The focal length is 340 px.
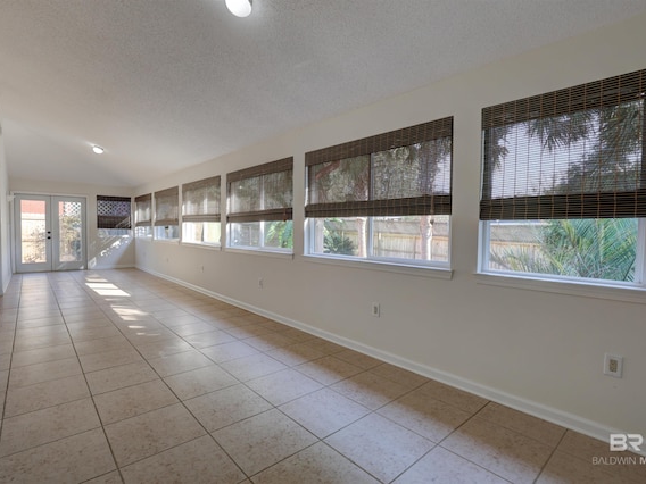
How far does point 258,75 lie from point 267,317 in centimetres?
286

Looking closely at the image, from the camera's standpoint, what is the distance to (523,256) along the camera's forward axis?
2423 millimetres

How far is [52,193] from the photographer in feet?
27.7

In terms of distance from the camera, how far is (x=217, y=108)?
3.96 metres

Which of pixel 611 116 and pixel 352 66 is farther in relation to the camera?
pixel 352 66

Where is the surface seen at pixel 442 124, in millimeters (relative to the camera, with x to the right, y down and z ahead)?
(937, -920, 2696)

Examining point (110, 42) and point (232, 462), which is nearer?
point (232, 462)

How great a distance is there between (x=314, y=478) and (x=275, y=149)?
3.62 metres

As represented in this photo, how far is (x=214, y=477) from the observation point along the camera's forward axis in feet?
5.47

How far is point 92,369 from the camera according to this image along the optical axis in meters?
2.86

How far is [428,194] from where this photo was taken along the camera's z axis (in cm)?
281

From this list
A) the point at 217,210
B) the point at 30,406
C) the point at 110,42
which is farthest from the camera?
the point at 217,210

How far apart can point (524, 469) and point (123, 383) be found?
106 inches

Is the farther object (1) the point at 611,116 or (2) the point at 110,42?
(2) the point at 110,42

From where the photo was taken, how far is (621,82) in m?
1.93

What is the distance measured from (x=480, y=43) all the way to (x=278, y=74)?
167cm

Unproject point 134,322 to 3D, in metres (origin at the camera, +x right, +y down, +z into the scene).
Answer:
(-2.34, 0.99, 4.27)

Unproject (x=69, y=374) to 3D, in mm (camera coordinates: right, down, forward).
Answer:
(-2041, 1068, 2772)

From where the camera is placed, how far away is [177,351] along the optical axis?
10.8ft

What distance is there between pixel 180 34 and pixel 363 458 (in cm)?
333

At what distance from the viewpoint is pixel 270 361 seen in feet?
10.1

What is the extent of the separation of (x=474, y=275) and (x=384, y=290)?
83 cm

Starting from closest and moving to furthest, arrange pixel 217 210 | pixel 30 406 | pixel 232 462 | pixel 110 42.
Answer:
1. pixel 232 462
2. pixel 30 406
3. pixel 110 42
4. pixel 217 210
